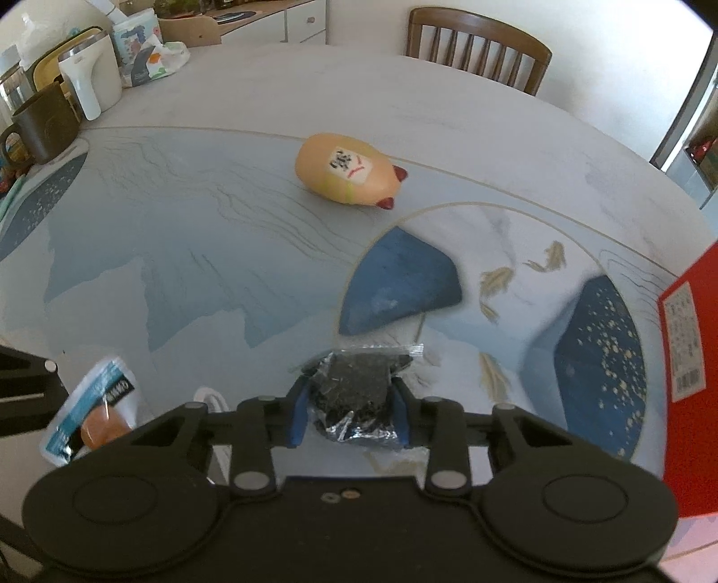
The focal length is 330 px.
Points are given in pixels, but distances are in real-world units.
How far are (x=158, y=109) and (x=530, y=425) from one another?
494 millimetres

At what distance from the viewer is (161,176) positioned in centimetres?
25.8

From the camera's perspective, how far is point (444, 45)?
0.794m

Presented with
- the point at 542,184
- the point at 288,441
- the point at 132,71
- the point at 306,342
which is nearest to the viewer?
the point at 288,441

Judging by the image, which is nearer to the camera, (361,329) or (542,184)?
(361,329)

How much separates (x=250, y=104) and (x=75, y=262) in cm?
25.5

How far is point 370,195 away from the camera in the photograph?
0.703ft

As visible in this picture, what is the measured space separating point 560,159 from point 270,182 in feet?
1.053

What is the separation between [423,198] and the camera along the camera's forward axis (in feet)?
0.828

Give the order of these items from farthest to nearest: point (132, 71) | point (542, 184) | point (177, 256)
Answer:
1. point (132, 71)
2. point (542, 184)
3. point (177, 256)

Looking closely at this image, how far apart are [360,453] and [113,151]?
1.333 feet

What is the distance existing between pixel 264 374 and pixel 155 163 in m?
0.251

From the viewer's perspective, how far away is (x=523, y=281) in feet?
0.720

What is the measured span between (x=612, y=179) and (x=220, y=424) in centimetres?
47.5

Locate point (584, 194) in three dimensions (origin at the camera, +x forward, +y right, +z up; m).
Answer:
(0.281, 0.247, 0.125)

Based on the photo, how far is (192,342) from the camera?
0.609 feet

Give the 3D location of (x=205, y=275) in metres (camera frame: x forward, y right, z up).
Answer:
(0.209, -0.098, 0.024)

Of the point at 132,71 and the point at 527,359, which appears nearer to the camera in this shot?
the point at 527,359

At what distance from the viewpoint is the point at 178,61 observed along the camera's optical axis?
1.265ft

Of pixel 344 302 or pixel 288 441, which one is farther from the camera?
pixel 344 302

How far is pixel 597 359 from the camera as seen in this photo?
0.632 feet

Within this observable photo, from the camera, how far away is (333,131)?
29.4cm

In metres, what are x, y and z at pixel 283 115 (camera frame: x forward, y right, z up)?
(0.307, -0.073, 0.206)
